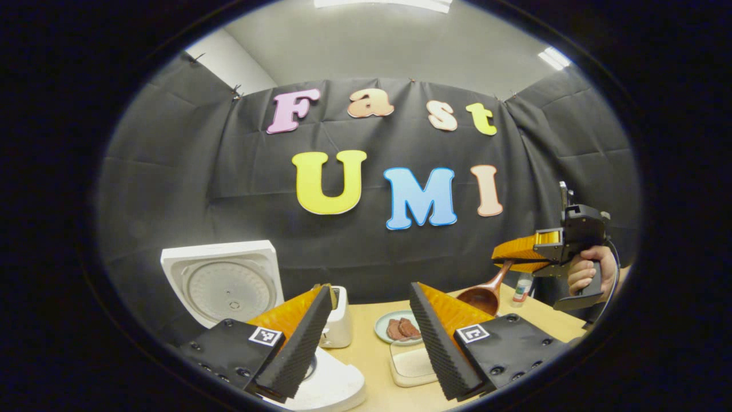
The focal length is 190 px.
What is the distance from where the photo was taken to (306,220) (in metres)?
0.816

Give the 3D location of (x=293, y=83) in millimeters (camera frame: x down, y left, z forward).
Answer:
(-926, 477, 846)

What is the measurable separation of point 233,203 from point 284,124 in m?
0.564

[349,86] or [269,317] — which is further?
[349,86]

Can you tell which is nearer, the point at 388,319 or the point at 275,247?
the point at 388,319

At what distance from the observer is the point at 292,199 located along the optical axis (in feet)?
2.682

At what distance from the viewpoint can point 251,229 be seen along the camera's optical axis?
780 millimetres

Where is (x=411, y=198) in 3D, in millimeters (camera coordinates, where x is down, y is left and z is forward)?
(-59, -210, 840)

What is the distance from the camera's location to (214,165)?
759 mm

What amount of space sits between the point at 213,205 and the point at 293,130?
0.657 metres

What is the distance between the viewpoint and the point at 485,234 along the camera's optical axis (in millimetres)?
811

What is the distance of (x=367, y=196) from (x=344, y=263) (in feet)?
1.223

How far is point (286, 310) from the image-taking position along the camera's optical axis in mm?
96

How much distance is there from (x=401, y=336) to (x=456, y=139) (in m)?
1.058

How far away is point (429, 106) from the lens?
868 millimetres

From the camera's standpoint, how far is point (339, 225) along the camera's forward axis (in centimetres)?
82.6

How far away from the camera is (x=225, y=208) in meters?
0.764

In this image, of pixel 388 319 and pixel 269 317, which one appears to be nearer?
pixel 269 317

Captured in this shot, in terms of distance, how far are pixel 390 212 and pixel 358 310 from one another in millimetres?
538

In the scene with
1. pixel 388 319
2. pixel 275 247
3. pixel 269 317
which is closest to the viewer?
pixel 269 317

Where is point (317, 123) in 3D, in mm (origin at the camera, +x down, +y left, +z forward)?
(-529, 270, 862)

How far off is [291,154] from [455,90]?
113.9cm

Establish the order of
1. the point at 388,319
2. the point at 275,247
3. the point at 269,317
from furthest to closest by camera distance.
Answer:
1. the point at 275,247
2. the point at 388,319
3. the point at 269,317
